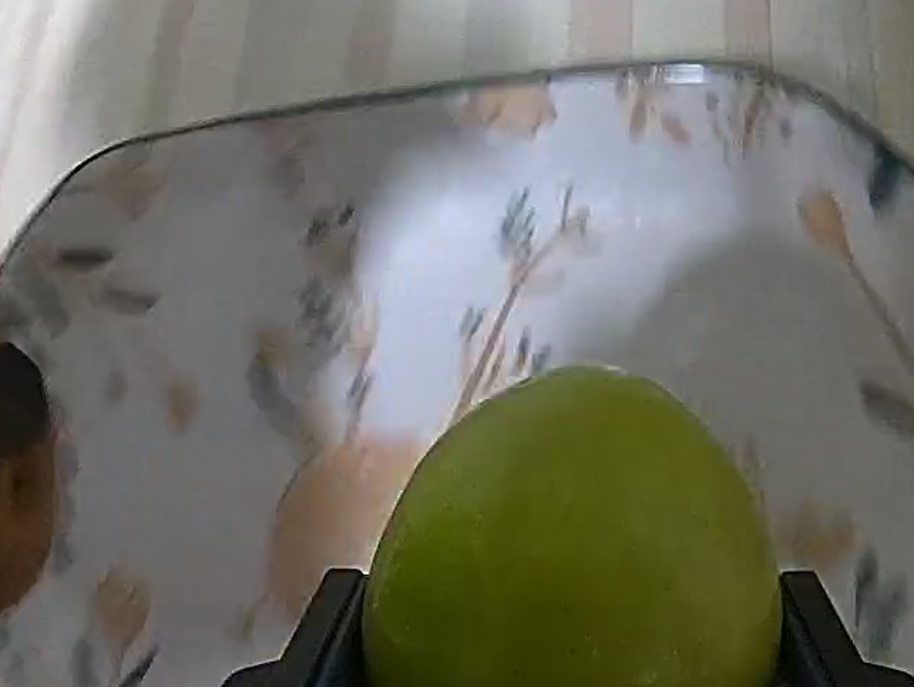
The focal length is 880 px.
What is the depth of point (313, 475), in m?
0.202
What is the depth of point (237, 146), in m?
0.203
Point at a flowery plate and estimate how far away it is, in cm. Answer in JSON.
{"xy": [254, 312], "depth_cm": 21.3}
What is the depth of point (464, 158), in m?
0.190
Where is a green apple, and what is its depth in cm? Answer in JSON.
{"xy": [570, 627], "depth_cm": 8.9}
